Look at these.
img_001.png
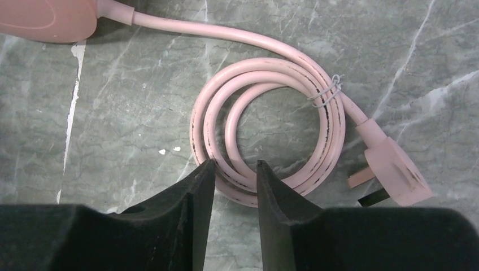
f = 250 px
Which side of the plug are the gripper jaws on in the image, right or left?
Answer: left
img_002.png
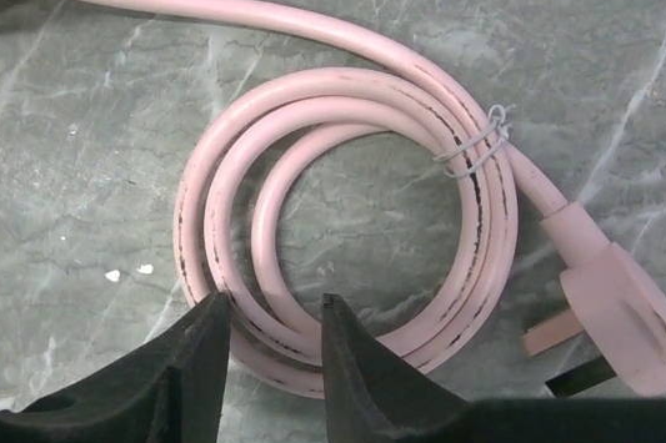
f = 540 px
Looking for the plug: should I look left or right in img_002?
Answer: right
